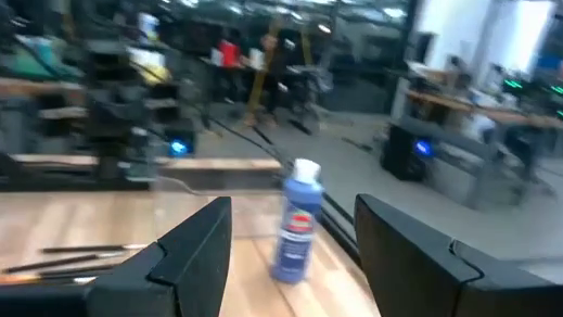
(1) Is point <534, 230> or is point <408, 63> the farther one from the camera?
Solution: Point <408, 63>
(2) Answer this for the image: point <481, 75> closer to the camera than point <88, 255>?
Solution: No
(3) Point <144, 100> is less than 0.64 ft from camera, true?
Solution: No
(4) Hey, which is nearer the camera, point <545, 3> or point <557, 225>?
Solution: Point <557, 225>
